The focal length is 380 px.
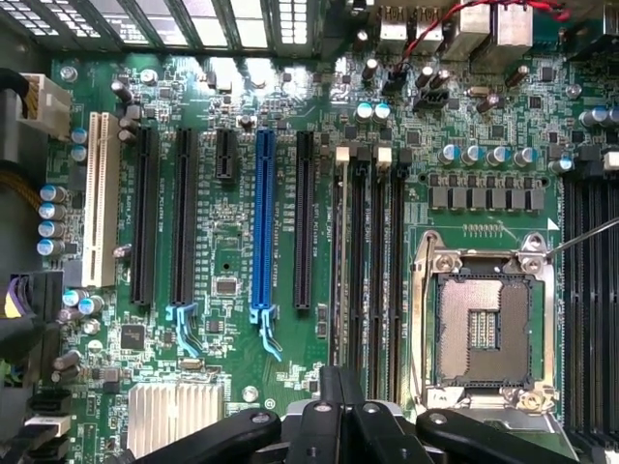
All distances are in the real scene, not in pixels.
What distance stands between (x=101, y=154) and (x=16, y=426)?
139mm

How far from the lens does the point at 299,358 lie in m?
0.20

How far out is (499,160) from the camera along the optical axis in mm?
196

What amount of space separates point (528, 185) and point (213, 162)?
0.17m

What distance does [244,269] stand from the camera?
7.84 inches

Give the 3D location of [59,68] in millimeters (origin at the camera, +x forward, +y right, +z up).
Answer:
(201, -133, 90)

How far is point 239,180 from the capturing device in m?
0.20

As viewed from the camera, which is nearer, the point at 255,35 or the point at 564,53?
the point at 255,35

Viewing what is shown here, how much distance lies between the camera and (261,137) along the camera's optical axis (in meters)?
0.19

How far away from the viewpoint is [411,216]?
0.20 m

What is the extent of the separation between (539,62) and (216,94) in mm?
177

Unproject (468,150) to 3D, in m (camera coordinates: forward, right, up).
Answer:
(0.195, 0.082, 0.044)

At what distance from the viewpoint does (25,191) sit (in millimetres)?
188

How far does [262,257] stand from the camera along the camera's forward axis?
193mm

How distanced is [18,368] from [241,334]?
98mm

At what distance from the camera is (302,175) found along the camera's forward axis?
0.639 ft

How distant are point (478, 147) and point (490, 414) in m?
0.14

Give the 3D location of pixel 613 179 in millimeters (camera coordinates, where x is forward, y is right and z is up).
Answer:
(193, 156, 29)

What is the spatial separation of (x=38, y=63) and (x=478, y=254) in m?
0.25
